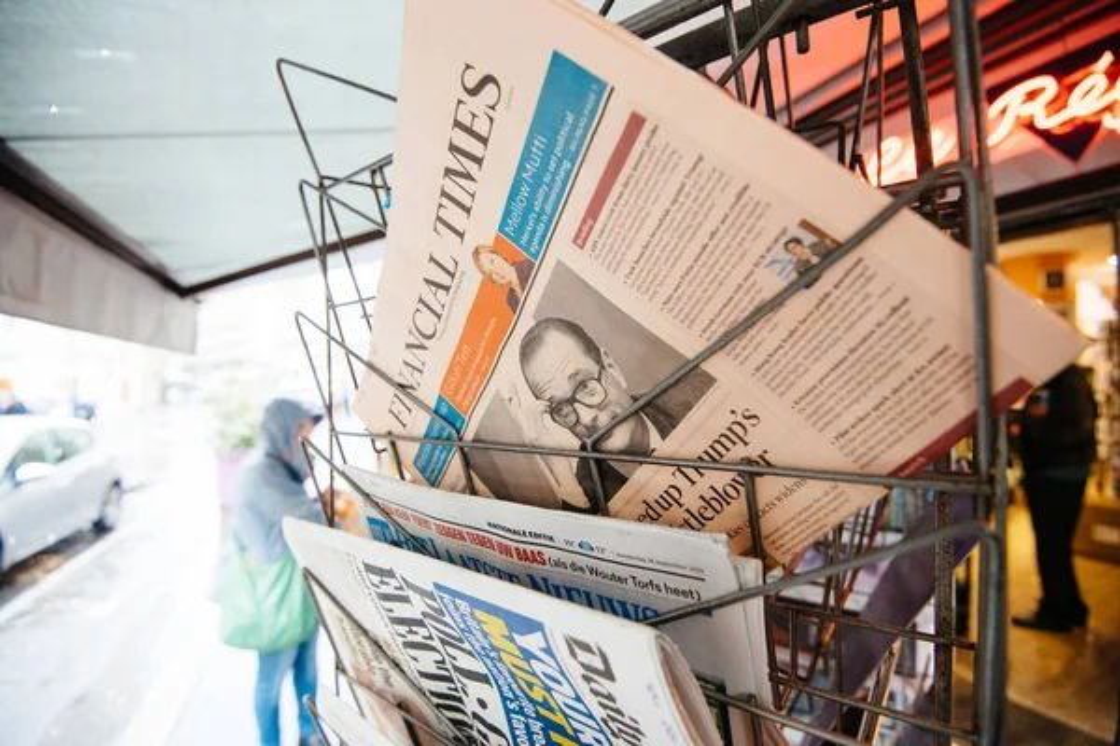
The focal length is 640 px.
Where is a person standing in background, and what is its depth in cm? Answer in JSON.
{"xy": [1057, 491], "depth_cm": 349.9}
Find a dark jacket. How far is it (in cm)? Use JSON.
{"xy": [1059, 424], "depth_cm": 340.7}
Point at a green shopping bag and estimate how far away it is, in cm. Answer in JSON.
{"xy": [264, 603], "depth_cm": 269.4}
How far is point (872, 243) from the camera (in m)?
0.789
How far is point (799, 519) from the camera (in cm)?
91.4
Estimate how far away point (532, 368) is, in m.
0.992
